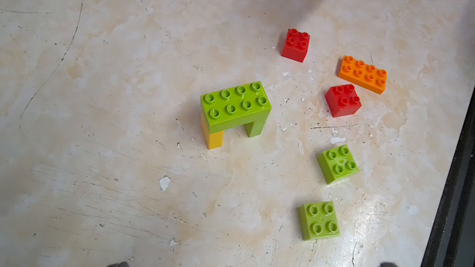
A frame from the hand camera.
From the lens, the yellow leg is about 27 centimeters away.
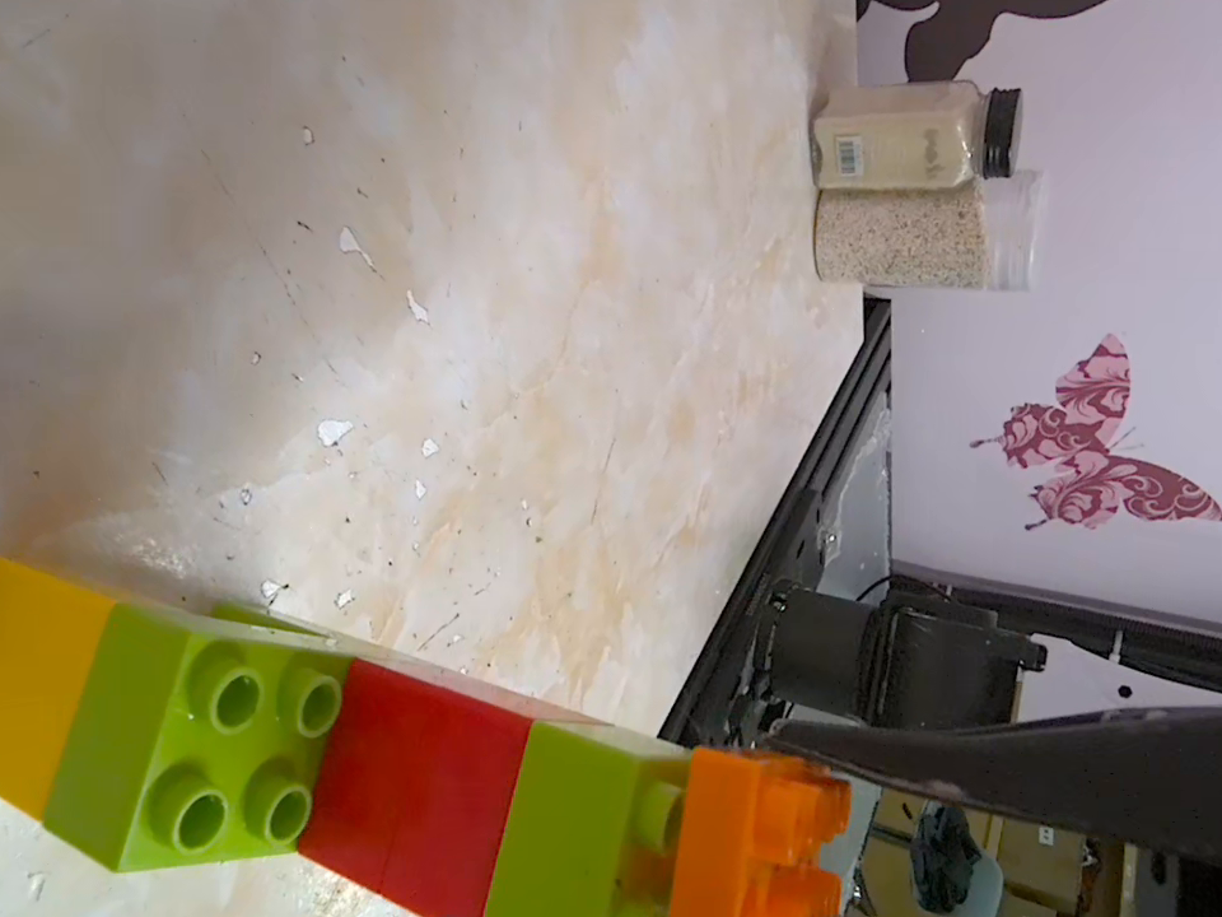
From the lens, the lime-green lego brick at [206, 716] is about 12 centimeters away.
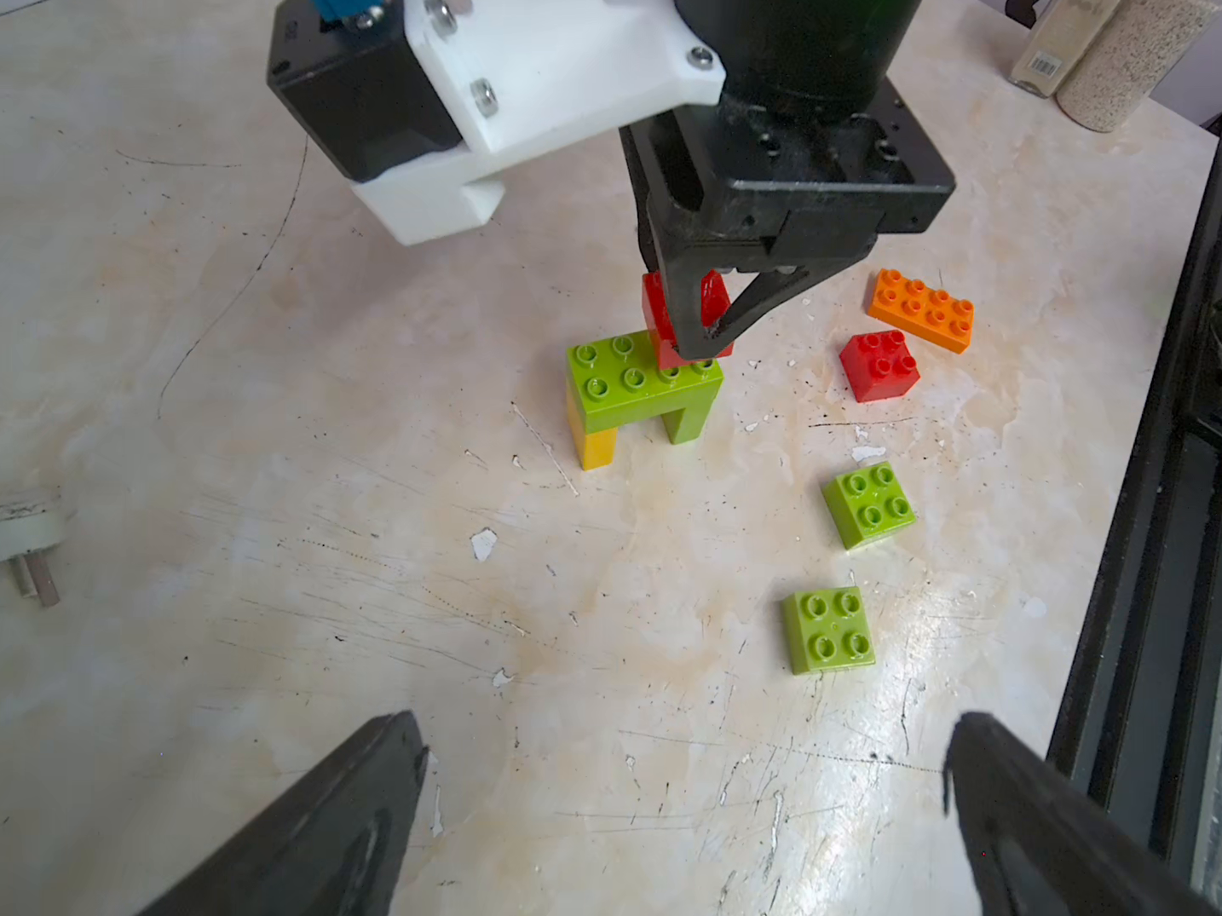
From the lens, the small green brick at [829, 632] is about 25 centimeters away.
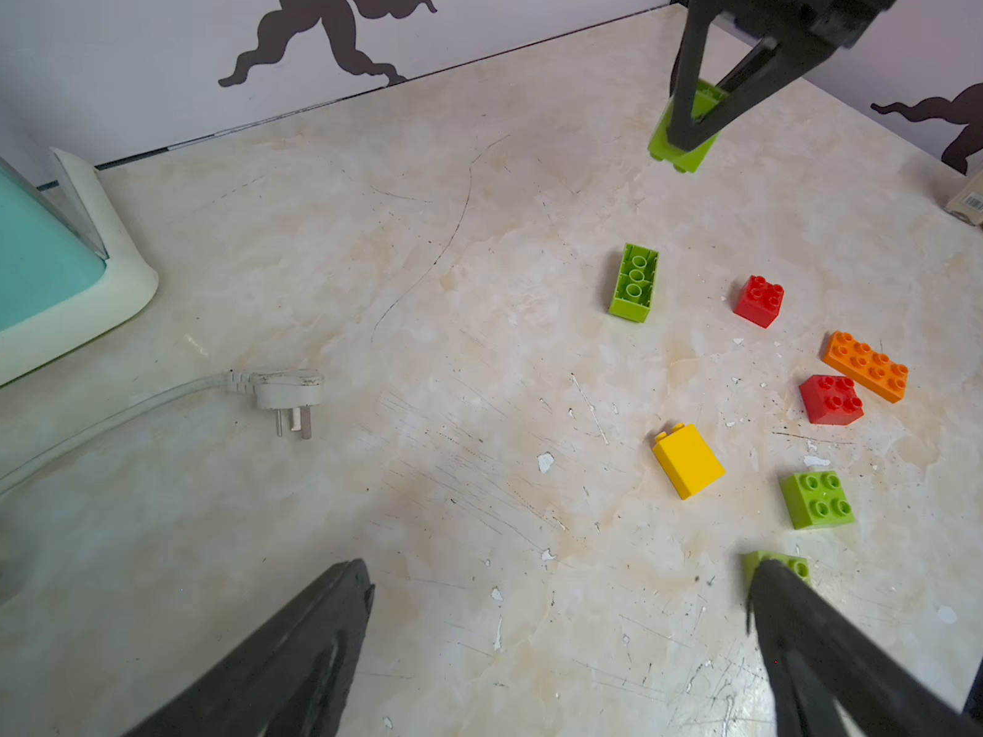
From the lens, the small green brick at [639, 261] is about 37 centimeters away.
